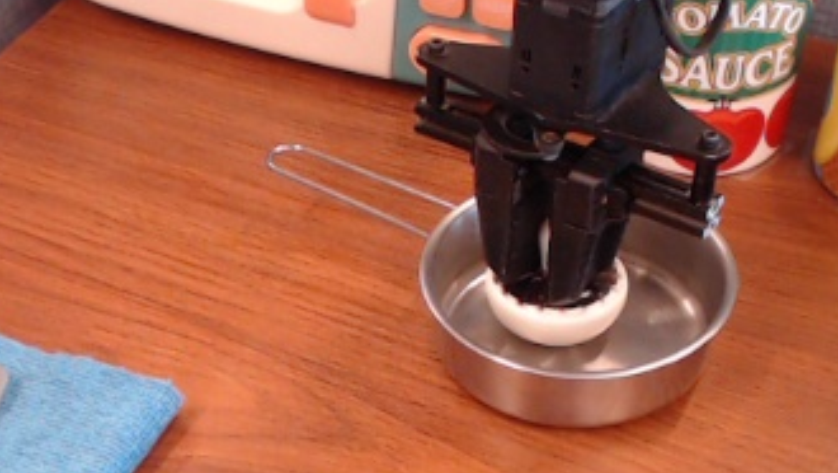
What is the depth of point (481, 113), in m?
0.476
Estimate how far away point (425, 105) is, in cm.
48.0
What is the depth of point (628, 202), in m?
0.453
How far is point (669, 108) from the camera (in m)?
0.444
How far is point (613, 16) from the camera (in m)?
0.420
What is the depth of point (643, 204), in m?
0.450
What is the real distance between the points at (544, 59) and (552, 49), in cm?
0.4
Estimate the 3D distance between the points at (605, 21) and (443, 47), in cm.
6.8
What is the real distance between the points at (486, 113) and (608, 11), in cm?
6.8
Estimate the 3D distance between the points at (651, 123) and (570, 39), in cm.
3.5
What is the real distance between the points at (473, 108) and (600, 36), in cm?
6.7
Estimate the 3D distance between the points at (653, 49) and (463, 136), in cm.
6.3
